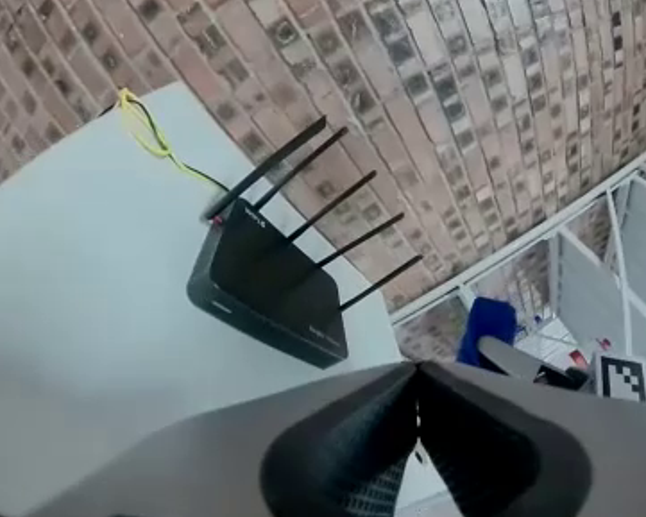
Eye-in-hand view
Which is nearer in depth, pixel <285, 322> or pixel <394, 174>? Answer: Pixel <285, 322>, it seems.
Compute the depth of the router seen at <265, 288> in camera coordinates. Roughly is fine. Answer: Maybe 0.36 m.
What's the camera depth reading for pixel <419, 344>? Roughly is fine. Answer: I'd estimate 1.26 m.
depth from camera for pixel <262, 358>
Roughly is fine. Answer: Roughly 0.36 m from the viewpoint.
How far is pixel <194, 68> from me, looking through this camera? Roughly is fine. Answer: It's about 0.47 m away.
